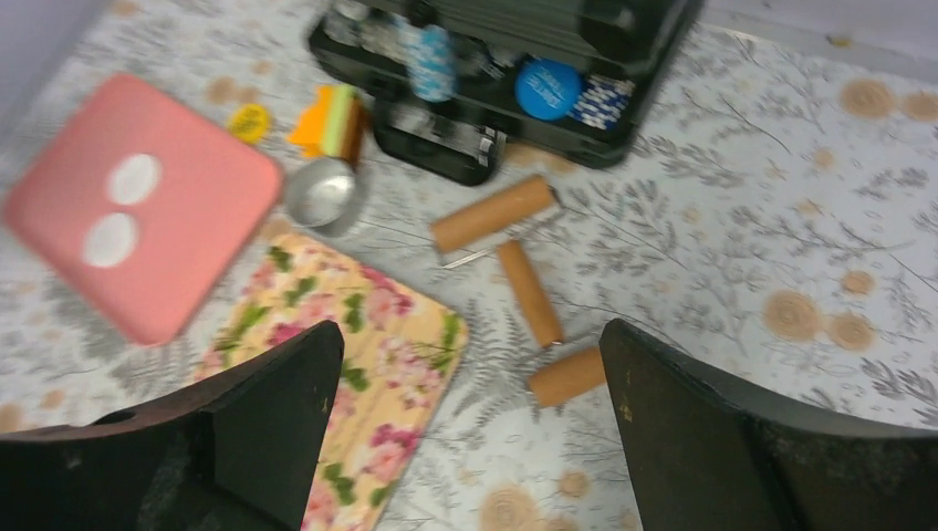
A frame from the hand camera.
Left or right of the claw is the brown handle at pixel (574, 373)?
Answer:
right
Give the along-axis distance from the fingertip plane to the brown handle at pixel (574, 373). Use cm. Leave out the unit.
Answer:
8.9
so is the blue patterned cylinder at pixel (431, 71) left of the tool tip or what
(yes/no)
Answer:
yes
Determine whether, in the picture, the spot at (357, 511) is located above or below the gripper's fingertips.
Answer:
below
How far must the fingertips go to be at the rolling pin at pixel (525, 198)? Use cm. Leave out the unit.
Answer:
26.9
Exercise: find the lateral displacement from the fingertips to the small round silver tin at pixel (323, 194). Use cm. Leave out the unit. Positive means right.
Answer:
-14.9
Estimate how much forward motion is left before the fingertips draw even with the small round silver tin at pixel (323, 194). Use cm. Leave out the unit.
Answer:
28.2
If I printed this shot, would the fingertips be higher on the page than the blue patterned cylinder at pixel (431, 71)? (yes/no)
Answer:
no
